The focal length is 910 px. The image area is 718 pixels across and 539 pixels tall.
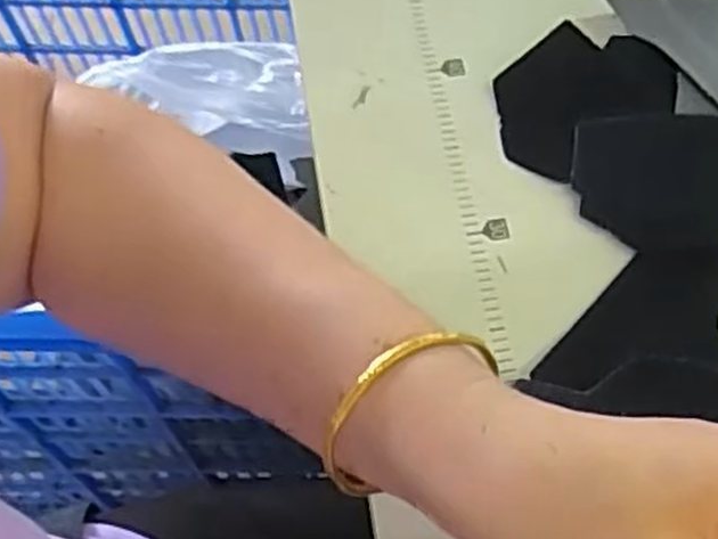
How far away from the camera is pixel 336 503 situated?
19.91 inches

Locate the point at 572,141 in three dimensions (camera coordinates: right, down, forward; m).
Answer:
(0.100, -0.059, 0.419)

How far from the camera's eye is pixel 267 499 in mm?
511

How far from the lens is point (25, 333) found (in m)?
0.585

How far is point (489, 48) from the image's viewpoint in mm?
459

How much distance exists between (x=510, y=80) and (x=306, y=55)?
4.23 inches

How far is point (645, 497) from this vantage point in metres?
0.199

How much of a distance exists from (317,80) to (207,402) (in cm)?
31.7

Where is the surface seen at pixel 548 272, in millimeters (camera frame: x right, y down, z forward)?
(84, 1, 394)

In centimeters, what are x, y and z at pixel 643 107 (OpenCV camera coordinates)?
(13.5, -7.7, 42.2)

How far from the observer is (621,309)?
0.379 metres

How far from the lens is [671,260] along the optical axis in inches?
15.13

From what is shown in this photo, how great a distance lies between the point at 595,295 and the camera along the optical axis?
0.386 meters

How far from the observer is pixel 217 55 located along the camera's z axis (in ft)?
2.159
